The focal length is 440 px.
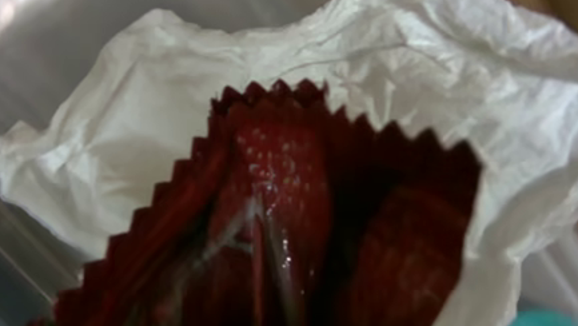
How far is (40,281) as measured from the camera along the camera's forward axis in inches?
8.15

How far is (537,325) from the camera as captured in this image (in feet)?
0.846

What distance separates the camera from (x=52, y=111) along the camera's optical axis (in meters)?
0.209

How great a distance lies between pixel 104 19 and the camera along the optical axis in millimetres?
212

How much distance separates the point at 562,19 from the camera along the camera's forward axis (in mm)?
271

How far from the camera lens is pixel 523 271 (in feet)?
0.881

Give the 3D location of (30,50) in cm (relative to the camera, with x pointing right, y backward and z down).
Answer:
(-12.5, -20.7, -5.4)

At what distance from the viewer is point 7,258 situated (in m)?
0.205

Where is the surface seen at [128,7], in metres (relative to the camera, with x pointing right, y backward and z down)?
(-0.078, -0.213, -0.076)

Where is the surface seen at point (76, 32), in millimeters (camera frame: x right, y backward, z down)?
(-103, -210, -63)

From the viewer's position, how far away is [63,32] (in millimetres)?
209

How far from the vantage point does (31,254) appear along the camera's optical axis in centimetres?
20.6
